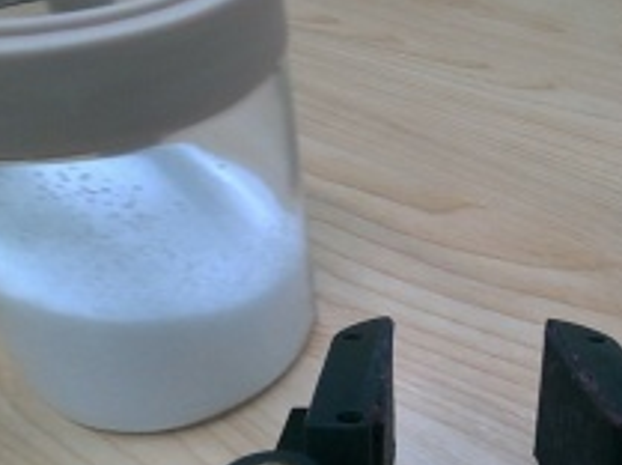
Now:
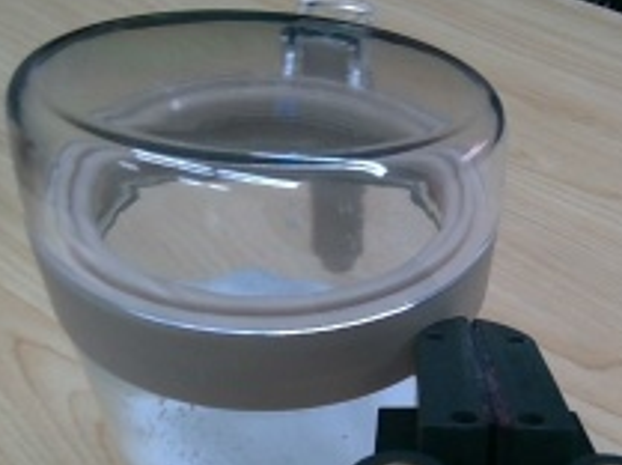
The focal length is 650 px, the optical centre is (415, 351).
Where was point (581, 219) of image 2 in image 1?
[444, 88]
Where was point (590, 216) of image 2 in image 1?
[454, 85]
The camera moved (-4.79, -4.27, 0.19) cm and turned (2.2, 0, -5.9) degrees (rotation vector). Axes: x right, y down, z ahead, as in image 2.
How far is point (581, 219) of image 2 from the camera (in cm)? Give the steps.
Same point in image 1: (444, 88)
Lens distortion: small
Corrected for the turn = (444, 88) rotated by (-2.2, 0, 5.9) degrees = (469, 121)
Disparity in x = 469 - 581 = -112 px
Pixels from centre = 469 - 415 = 54 px
Depth = (focal length * move right - pixels from centre * move ahead) / disparity = (650 * (-4.79) - 54 * 0.19) / (-112) = (-3113.5 - 10.26) / (-112) = -3123.76 / (-112) = 27.9 cm
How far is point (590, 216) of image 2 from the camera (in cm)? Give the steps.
Same point in image 1: (454, 85)
Lens distortion: small
Corrected for the turn = (454, 85) rotated by (-2.2, 0, 5.9) degrees = (479, 119)
Disparity in x = 479 - 590 = -111 px
Pixels from centre = 479 - 415 = 64 px
Depth = (focal length * move right - pixels from centre * move ahead) / disparity = (650 * (-4.79) - 64 * 0.19) / (-111) = (-3113.5 - 12.16) / (-111) = -3125.66 / (-111) = 28.2 cm
